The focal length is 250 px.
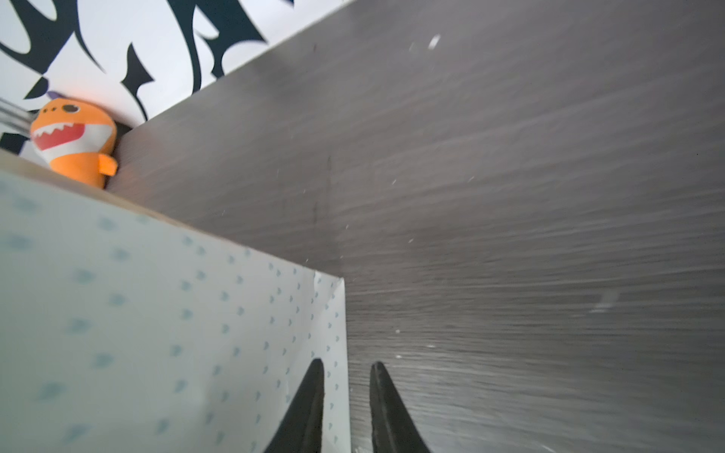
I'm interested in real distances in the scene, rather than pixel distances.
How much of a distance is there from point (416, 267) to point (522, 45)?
6.42 inches

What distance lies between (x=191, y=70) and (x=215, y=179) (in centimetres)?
22.8

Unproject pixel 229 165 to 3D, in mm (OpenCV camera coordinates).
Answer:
(-142, -71, 309)

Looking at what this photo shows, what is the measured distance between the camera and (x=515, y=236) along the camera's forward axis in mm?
147

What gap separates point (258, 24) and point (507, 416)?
0.460 meters

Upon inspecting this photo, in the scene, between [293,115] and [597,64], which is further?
[293,115]

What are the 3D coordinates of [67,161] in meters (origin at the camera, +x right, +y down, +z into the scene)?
(-0.474, -0.108, 0.432)

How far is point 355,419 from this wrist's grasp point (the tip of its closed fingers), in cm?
9.5

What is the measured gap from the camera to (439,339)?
0.500ft

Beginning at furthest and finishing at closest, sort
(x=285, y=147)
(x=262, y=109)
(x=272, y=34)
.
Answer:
(x=272, y=34) > (x=262, y=109) > (x=285, y=147)

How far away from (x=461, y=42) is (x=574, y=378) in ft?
0.726

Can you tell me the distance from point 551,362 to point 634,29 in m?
0.185

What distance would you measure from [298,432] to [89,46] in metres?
0.580

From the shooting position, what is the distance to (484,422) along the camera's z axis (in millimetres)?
132

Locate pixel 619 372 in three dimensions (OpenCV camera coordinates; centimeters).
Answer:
(12.3, 6.0, 11.4)

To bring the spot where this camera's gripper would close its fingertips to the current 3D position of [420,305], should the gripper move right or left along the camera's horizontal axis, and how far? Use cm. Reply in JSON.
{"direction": "right", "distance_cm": 4.8}

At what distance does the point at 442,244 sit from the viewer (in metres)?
0.166

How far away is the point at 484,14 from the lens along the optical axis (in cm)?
19.9

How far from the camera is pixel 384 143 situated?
21.0 cm

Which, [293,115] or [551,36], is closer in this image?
[551,36]

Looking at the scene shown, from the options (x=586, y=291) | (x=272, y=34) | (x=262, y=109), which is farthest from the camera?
(x=272, y=34)

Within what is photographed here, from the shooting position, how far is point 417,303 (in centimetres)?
16.4

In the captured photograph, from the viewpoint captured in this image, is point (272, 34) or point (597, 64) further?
point (272, 34)

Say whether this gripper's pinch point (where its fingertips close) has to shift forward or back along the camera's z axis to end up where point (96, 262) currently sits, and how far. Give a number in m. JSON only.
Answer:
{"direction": "back", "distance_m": 0.031}

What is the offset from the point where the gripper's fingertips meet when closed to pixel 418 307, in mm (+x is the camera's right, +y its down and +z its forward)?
(47, -3, 68)

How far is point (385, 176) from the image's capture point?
200 millimetres

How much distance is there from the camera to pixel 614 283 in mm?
123
